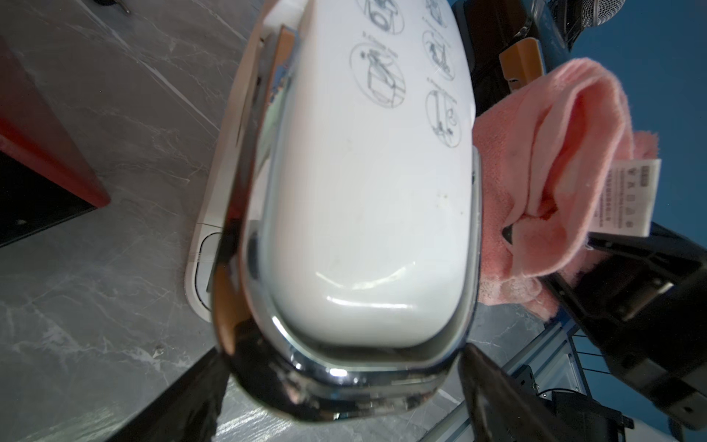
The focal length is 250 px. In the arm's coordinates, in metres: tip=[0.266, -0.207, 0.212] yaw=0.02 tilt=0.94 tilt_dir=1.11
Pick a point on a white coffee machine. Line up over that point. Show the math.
White coffee machine: at (363, 214)
Where the gripper would land: (242, 326)
Gap right in the image ~ -0.015 m (as if seen from straight overhead; perspective puts the point's pixel right of the landing spot)
Gap up in the image ~ 0.041 m
Image right, in the arm's axes = (cos(yaw), sin(yaw)) = (cos(0.02), sin(0.02)) = (1.000, 0.020)
Image up, in the arm's axes = (-sin(yaw), cos(yaw)) = (-0.020, 1.000)
Move = gap right * image right + gap up * image up = -0.015 * (1.000, 0.020) + 0.041 * (-0.020, 1.000) = (-0.016, 0.041) m
Target = tip + move = (0.266, -0.207) + (-0.016, 0.041) = (0.250, -0.166) m
Distance to move = sqrt((-0.016)**2 + 0.041**2) = 0.044 m
Lined up already (within 0.02 m)? 0.044 >= 0.02, so no
